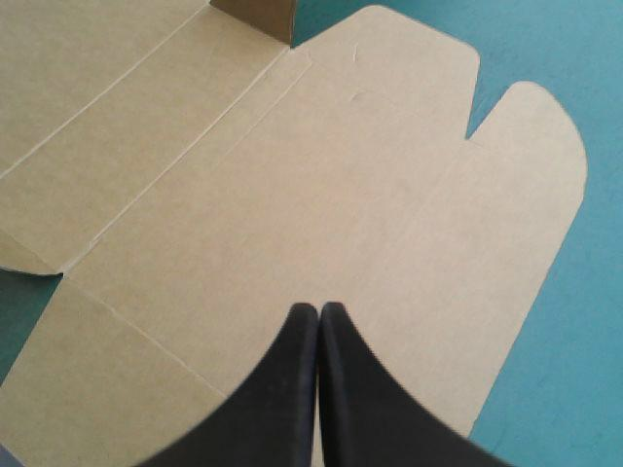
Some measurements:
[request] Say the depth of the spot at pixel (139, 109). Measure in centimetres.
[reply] Measured from the camera, the spot at pixel (139, 109) is 41.6 cm away.
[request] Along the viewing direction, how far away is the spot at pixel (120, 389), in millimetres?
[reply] Looking through the camera, the spot at pixel (120, 389) is about 308 mm away.
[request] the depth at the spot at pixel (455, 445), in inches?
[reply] In this image, the depth of the spot at pixel (455, 445) is roughly 2.5 in.
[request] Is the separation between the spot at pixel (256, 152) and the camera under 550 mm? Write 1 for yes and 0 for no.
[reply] 1
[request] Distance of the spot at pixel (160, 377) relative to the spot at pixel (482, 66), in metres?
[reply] The distance of the spot at pixel (482, 66) from the spot at pixel (160, 377) is about 0.381 m.
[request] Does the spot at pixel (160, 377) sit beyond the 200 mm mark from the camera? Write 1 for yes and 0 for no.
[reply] 1
